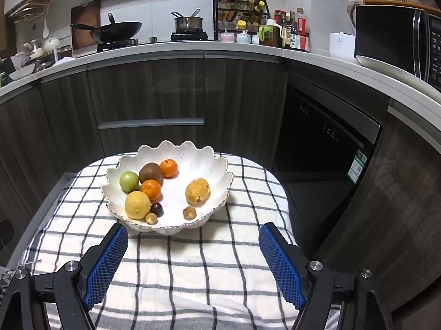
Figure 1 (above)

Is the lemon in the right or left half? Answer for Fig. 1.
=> left
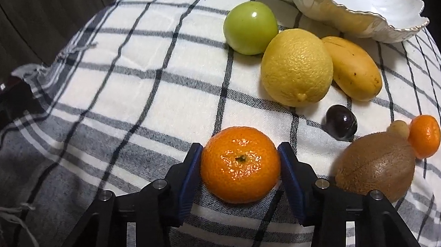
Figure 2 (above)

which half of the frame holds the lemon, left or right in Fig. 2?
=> right
